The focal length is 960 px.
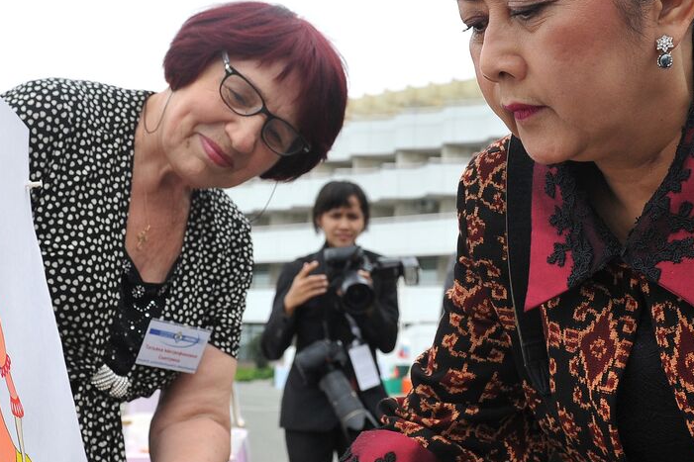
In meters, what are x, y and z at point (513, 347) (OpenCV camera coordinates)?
(0.20, 0.14, 1.16)

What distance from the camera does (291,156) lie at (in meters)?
1.77

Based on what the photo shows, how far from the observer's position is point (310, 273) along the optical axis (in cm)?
362

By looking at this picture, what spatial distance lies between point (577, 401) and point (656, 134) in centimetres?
30

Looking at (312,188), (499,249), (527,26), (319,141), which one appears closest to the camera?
(527,26)

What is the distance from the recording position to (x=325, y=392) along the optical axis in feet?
11.3

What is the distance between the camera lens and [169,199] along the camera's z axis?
1652 mm

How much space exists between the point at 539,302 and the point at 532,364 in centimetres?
8

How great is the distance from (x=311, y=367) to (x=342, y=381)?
0.13 metres

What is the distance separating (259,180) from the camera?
177cm

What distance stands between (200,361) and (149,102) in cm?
45

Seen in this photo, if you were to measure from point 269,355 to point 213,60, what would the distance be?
2.19 meters

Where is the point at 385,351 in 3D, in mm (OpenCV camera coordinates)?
(150, 467, 3709)

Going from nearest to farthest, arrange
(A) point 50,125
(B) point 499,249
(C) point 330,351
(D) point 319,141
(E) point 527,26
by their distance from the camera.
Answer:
1. (E) point 527,26
2. (B) point 499,249
3. (A) point 50,125
4. (D) point 319,141
5. (C) point 330,351

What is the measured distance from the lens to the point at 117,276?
1520mm

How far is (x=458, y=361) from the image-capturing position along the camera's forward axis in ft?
3.87

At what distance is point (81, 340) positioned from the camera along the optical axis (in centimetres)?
147

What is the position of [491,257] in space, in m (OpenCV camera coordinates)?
(0.18, 0.03, 1.16)

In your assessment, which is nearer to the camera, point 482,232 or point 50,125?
point 482,232

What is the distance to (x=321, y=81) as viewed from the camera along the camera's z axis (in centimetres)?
172

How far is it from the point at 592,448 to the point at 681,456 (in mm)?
98

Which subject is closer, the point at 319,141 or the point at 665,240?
the point at 665,240
